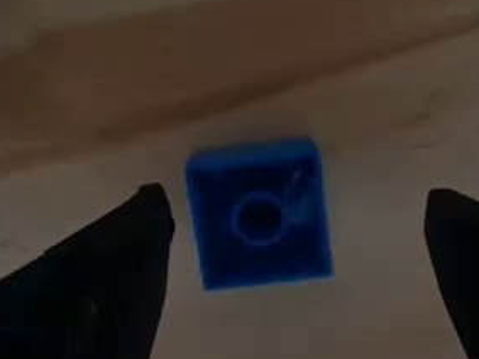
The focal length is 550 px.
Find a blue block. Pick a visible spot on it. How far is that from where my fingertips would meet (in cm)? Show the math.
Where the fingertips would meet: at (308, 218), depth ≈ 11.0 cm
Blue block: at (251, 182), depth ≈ 13.4 cm
Forward = object depth - fingertip depth = 13.4 - 11.0 = 2.4 cm
Right of the fingertips ≈ -1.2 cm
Down from the fingertips ≈ -0.4 cm
Straight-line distance = √(forward² + right² + down²) = √(2.4² + (-1.2)² + (-0.4)²) = 2.7 cm
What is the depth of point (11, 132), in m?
0.15
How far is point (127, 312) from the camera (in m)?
0.08
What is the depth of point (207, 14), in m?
0.14
